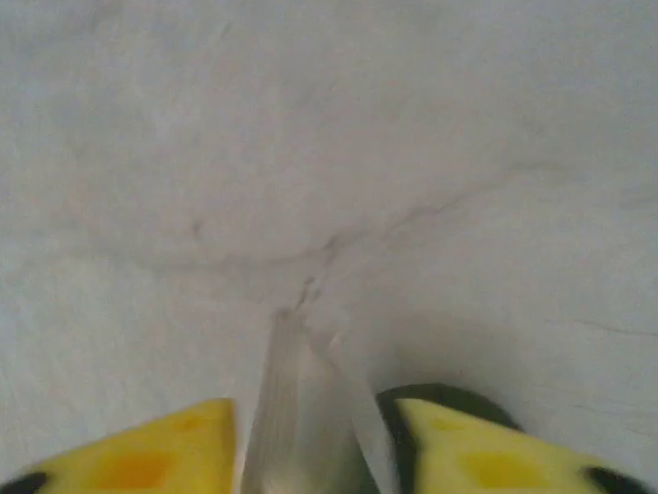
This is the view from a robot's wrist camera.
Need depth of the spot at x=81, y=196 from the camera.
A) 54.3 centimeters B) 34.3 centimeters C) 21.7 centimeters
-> C) 21.7 centimeters
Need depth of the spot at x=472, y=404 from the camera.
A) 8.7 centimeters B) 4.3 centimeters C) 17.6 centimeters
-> C) 17.6 centimeters
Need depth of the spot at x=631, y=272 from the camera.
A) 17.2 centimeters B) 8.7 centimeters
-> A) 17.2 centimeters
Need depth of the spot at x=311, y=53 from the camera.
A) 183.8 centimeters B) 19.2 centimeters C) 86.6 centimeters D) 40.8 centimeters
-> B) 19.2 centimeters
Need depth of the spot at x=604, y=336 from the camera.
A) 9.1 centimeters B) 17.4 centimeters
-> B) 17.4 centimeters
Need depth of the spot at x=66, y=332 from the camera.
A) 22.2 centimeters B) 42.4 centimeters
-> A) 22.2 centimeters
